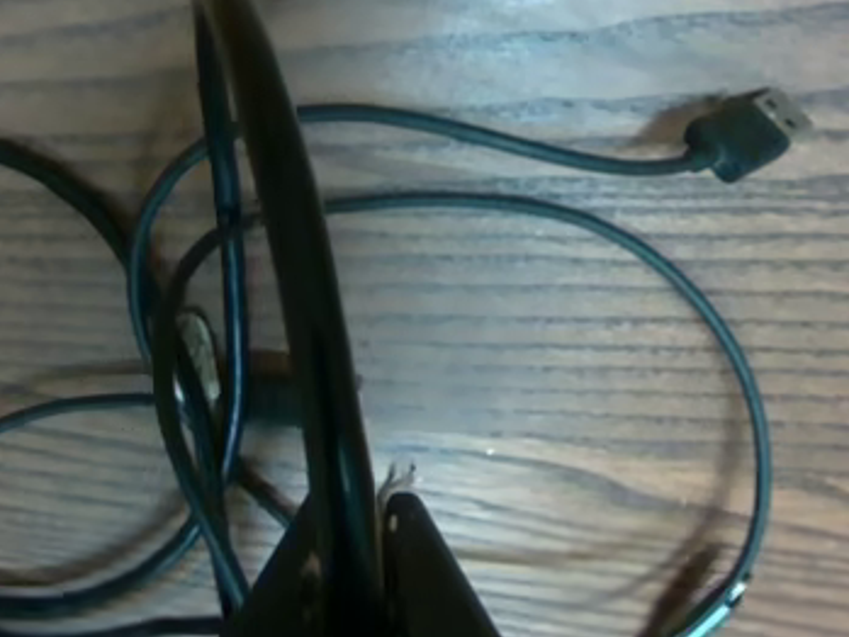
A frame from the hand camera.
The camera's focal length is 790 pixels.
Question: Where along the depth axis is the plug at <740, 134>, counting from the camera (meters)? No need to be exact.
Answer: 0.18 m, roughly.

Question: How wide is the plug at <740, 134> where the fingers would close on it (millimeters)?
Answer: Just about 24 mm.

